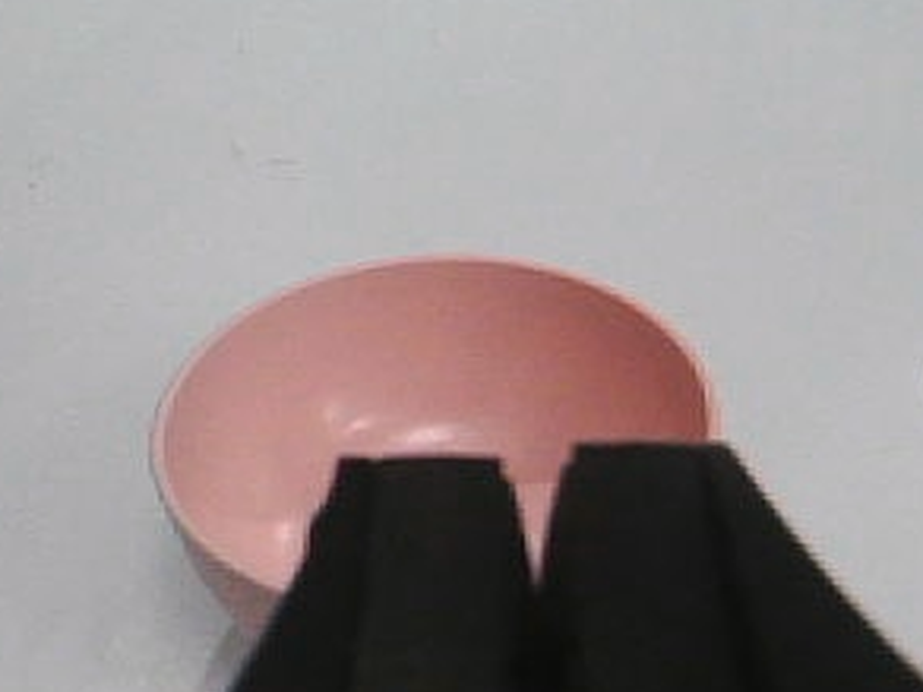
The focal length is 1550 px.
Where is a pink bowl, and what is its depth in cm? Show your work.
Location: (513, 361)
Opposite edges: (162, 485), (684, 346)
Size in pixels = √((684 - 162)² + (485 - 346)²) = 540 px
Real size ≈ 13.6 cm
Depth = focal length · real size / size in pixels = 1550 · 13.6 / 540 = 39.0 cm
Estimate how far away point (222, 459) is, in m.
0.385
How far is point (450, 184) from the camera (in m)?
0.585
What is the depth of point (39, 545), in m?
0.418
